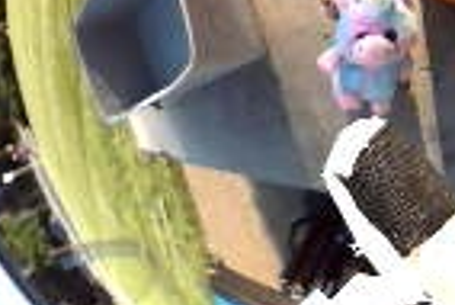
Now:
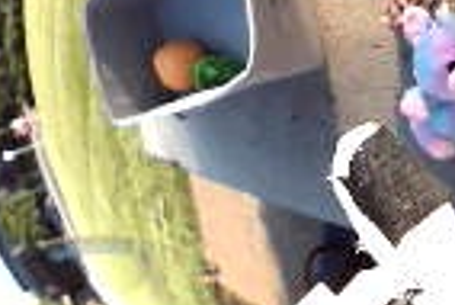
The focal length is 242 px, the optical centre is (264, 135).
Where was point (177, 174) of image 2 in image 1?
[173, 172]
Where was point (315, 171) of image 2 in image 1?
[276, 144]
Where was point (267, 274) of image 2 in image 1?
[268, 258]
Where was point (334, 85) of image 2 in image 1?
[277, 68]
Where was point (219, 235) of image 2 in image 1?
[219, 227]
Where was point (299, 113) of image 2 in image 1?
[253, 95]
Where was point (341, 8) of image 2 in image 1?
[273, 6]
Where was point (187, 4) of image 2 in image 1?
[158, 16]
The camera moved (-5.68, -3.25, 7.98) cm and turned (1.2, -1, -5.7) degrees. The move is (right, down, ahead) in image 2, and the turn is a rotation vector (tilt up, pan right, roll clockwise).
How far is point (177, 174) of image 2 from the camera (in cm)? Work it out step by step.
Same point in image 1: (173, 172)
Lens distortion: small
Without the rotation = (173, 172) rotated by (-1.2, 1, 5.7) degrees = (174, 168)
Shift in y = 168 - 174 = -6 px, too small to triangulate
Depth ≈ 167.0 cm
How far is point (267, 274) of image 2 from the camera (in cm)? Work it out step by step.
Same point in image 1: (268, 258)
Lens distortion: too large to triangulate
Depth ≈ 146.6 cm
